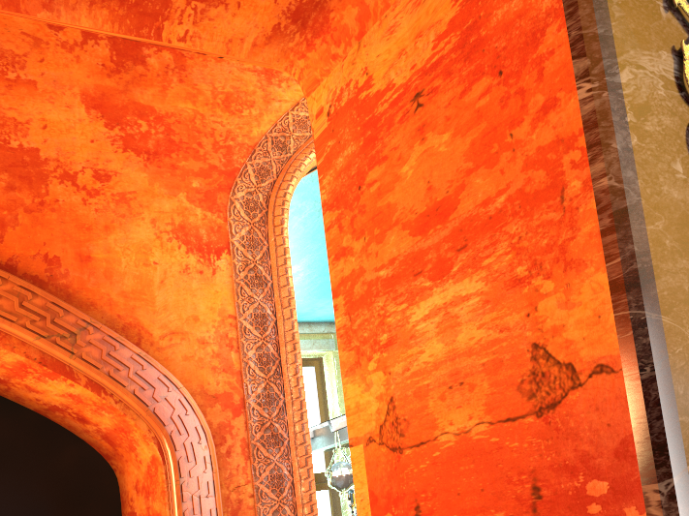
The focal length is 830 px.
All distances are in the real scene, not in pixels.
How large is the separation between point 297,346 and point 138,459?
0.91 meters

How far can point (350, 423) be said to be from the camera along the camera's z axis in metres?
2.22

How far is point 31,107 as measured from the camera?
4394mm

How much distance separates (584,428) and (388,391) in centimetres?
72

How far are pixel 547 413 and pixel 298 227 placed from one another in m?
7.63

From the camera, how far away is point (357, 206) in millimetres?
2213

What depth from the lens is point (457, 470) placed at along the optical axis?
175 cm

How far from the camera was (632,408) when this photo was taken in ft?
4.22

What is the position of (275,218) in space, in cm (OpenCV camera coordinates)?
(-35, -20, 465)

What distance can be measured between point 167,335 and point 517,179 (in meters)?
2.98

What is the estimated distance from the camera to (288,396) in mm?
4388

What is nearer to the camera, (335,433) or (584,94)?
(584,94)

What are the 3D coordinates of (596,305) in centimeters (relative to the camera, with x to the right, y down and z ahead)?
(42, 8, 138)

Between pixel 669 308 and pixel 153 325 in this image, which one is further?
pixel 153 325

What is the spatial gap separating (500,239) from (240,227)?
3075 millimetres

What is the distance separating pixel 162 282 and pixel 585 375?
323cm

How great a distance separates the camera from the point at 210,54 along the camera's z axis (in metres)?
2.43

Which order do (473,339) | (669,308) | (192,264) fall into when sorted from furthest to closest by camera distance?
1. (192,264)
2. (473,339)
3. (669,308)

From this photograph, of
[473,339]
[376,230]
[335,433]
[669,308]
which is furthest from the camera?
[335,433]

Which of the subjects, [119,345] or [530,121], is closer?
[530,121]

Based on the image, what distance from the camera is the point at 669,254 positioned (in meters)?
1.36

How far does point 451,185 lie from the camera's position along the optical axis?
5.97 ft

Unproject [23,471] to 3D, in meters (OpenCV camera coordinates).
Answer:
(-1.54, 1.09, 4.63)
